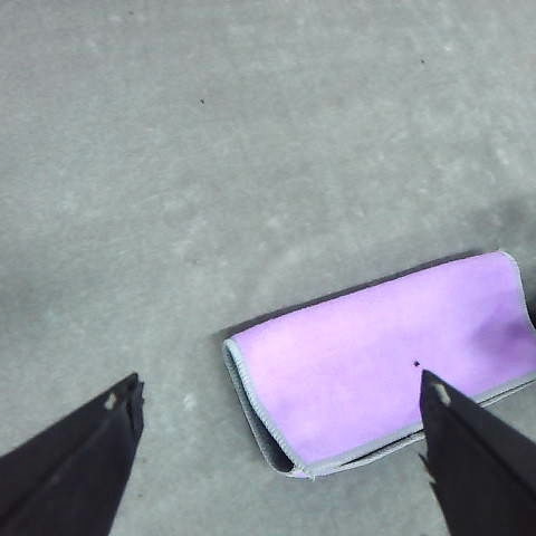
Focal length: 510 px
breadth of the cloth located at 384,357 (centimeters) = 10.7
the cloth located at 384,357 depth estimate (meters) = 0.367
